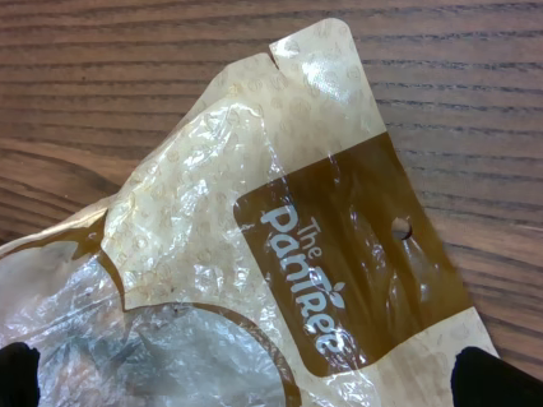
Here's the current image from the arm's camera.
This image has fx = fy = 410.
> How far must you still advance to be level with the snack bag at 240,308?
0.054 meters in the pointing direction.
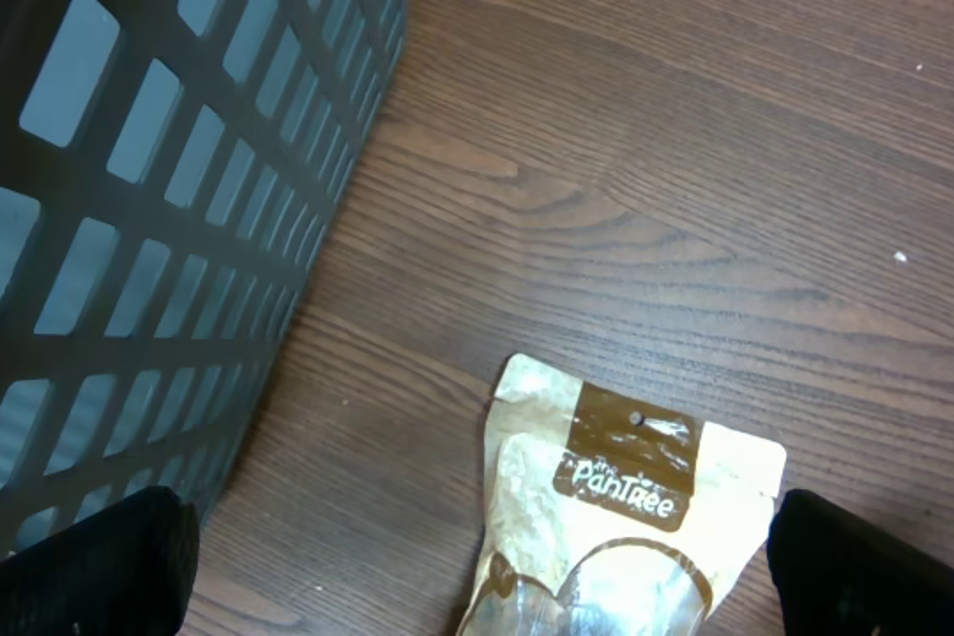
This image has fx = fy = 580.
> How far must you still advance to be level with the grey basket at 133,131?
0.058 meters in the pointing direction.
